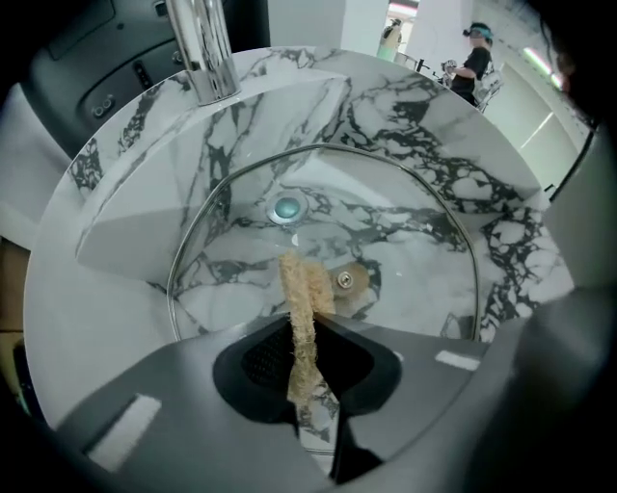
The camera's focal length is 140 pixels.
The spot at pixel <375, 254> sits 17.5 cm from the camera.
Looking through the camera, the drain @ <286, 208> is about 19.9 cm away.
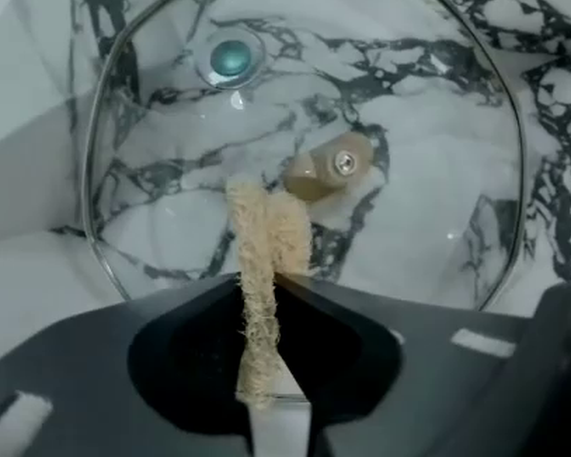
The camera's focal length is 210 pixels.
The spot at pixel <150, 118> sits 13.4 cm from the camera.
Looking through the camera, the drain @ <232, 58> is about 13.1 cm away.
